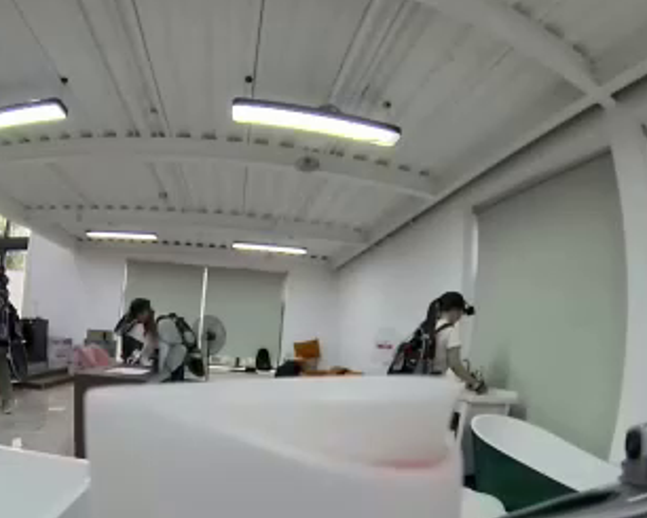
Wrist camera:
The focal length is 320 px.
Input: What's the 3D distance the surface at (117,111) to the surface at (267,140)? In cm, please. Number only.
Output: 133.0
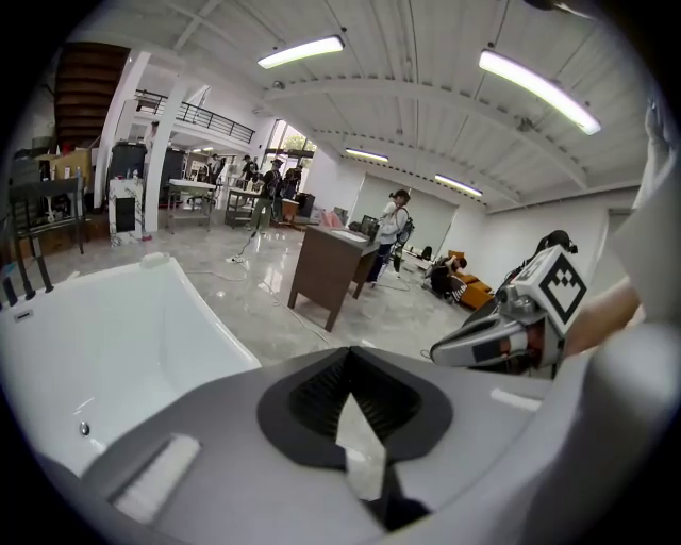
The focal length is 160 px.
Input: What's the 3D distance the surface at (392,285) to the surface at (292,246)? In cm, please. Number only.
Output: 197.7
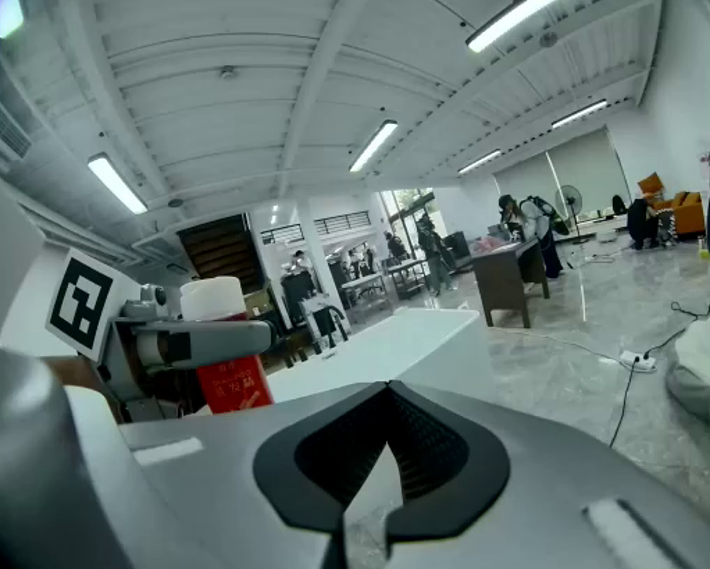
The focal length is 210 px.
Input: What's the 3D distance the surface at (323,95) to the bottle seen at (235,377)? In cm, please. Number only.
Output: 262.9
